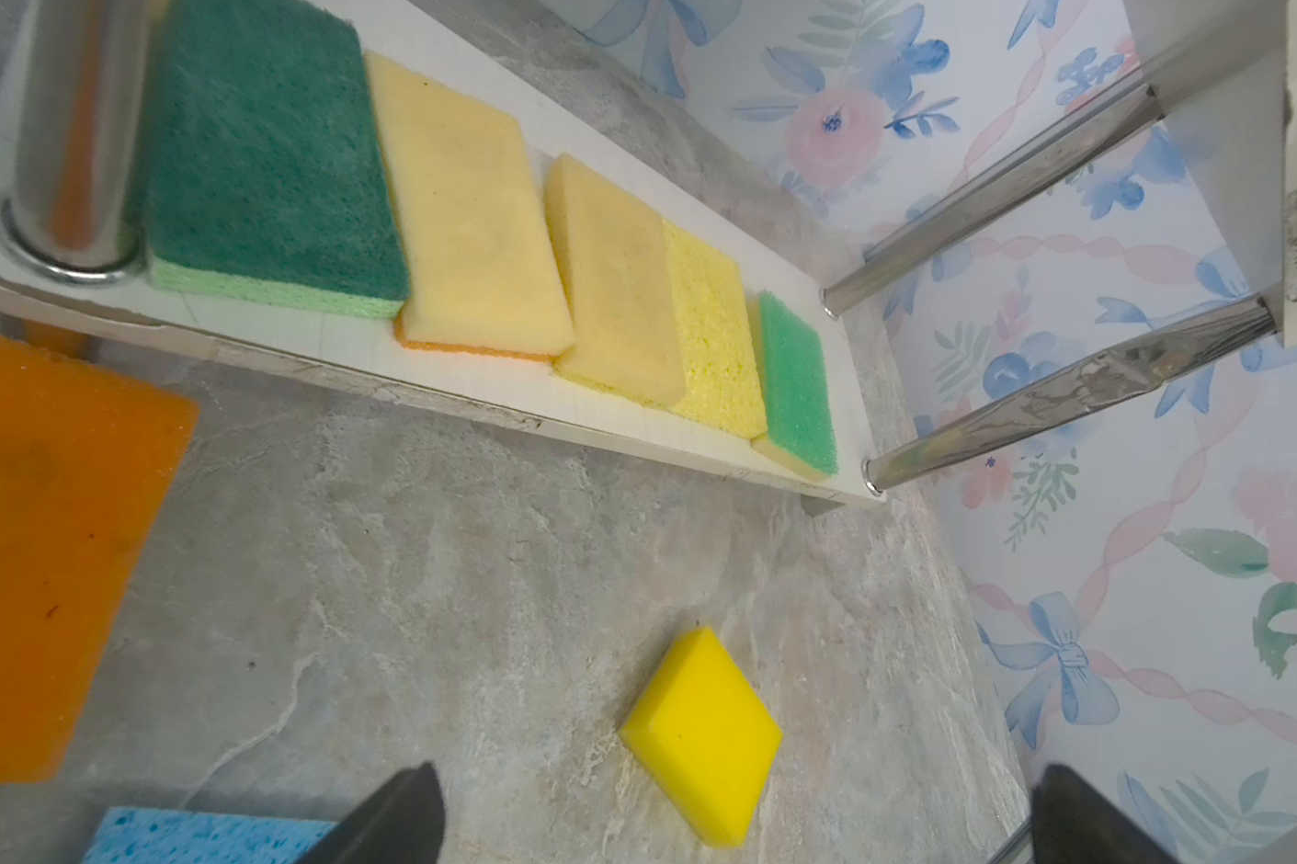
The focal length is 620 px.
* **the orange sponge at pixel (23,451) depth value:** 0.186 metres.
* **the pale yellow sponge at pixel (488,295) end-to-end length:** 0.115 metres.
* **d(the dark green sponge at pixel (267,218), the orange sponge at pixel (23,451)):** 0.096 metres.
